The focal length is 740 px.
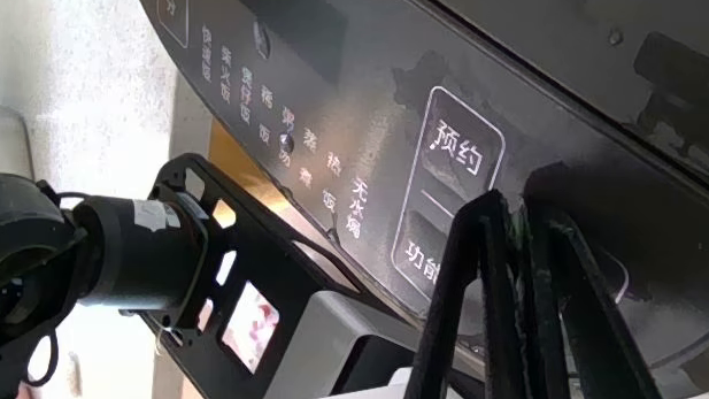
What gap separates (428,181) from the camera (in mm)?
147

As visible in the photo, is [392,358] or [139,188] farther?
[139,188]

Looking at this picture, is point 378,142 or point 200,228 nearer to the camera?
point 378,142

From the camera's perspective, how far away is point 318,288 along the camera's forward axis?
52.0cm

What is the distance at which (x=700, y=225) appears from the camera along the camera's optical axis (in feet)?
0.330

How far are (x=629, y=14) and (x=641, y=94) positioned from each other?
0.037 ft

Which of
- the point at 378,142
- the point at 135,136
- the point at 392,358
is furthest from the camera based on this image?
the point at 135,136

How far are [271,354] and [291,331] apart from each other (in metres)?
0.030

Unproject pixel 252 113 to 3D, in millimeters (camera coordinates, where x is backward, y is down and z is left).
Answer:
(-197, -22, 25)

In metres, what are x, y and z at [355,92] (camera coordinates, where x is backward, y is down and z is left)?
(-0.158, -0.022, -0.001)

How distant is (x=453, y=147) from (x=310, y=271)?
1.313 feet

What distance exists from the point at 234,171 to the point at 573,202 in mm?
521

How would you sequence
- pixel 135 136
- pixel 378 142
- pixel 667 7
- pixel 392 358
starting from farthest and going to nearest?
pixel 135 136 > pixel 392 358 > pixel 378 142 > pixel 667 7

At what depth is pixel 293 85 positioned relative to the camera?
177mm

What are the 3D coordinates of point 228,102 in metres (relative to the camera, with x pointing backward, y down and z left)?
(-0.207, -0.025, 0.033)

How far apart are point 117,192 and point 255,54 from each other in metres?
0.657

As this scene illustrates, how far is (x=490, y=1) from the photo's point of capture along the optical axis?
121mm

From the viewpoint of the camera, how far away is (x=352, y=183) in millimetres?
168

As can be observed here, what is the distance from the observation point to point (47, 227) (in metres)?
0.513

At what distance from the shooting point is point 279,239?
55.6 cm

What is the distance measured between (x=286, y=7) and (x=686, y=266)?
0.104m

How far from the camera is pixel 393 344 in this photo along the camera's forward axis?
0.474 meters

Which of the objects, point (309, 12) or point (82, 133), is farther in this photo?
point (82, 133)
